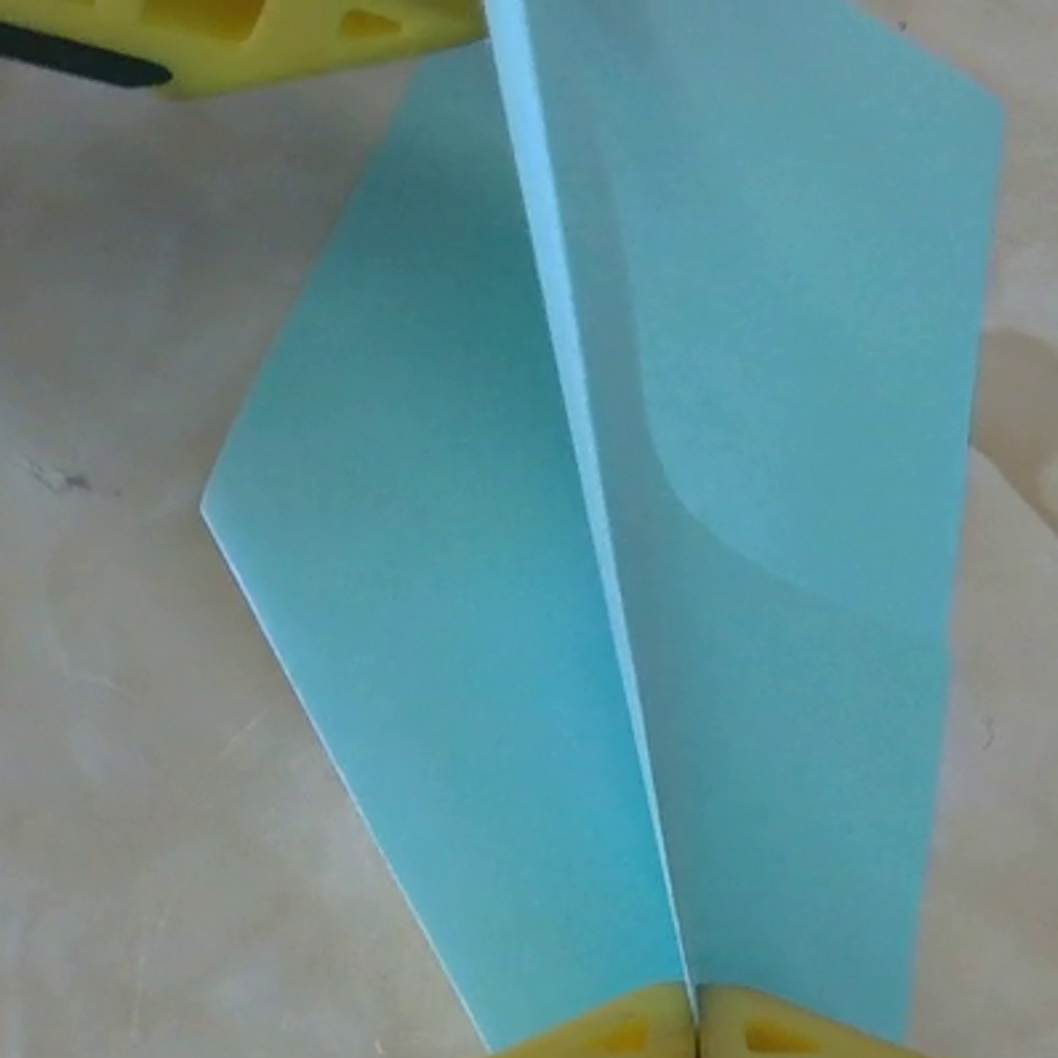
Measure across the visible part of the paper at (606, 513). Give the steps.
Real size ≈ 9.8 cm
Edge pixels: (216, 475), (953, 548)
Size in pixels = sqrt((953 - 216)^2 + (548 - 475)^2) = 741 px
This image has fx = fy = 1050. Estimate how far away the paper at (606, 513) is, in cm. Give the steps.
Distance = focal length * real size / size in pixels = 1050 * 9.8 / 741 = 13.9 cm
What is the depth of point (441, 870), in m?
0.12
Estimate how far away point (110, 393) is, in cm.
14.6
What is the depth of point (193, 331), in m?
0.15
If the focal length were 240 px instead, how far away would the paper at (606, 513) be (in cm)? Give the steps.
Distance = focal length * real size / size in pixels = 240 * 9.8 / 741 = 3.2 cm
